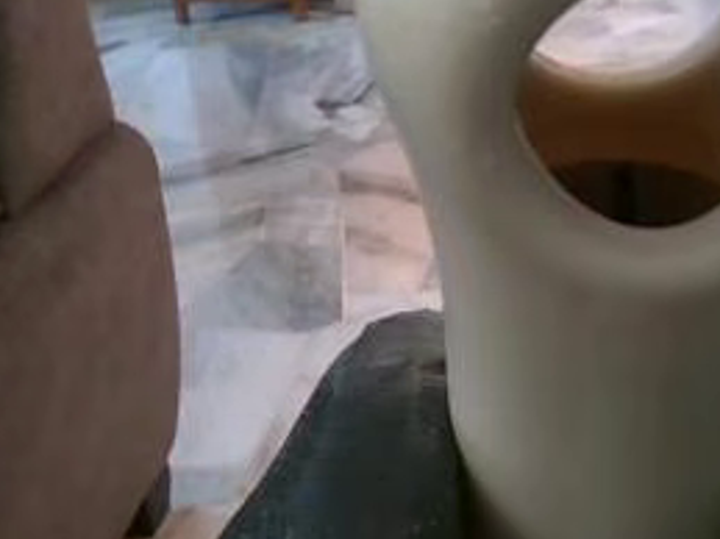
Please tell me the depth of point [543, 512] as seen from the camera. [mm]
approximately 69mm

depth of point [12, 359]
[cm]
approximately 88.4cm

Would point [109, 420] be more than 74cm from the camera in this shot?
yes

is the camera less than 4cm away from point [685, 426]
no

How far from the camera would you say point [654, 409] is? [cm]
approximately 6.2cm

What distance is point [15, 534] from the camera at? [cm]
approximately 89.5cm

